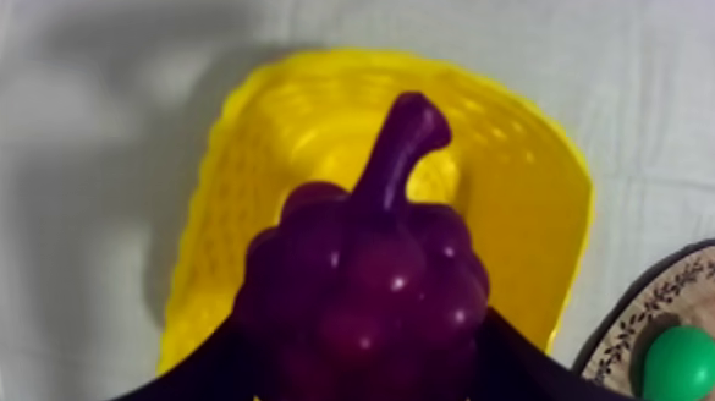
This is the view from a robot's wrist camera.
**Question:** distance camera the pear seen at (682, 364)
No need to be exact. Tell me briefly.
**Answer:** It's 11 in away.

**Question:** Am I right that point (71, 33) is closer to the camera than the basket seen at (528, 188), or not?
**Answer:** No

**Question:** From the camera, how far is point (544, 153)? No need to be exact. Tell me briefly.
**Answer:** It's roughly 9 in from the lens.

